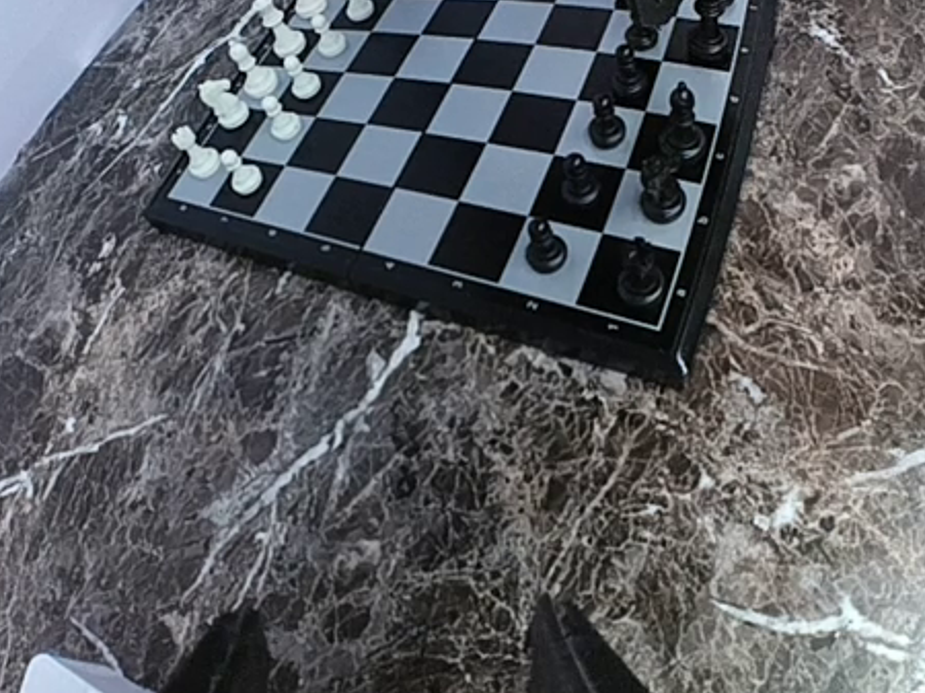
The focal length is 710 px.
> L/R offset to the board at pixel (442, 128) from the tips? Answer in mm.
right 24 mm
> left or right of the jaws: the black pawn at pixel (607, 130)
right
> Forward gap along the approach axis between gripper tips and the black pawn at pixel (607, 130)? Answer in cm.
about 21.0 cm
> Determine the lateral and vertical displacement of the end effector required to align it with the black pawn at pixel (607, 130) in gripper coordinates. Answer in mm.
right 88 mm, up 26 mm
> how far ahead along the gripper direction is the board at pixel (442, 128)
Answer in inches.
about 9.9 in
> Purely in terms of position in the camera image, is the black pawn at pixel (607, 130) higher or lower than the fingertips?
higher
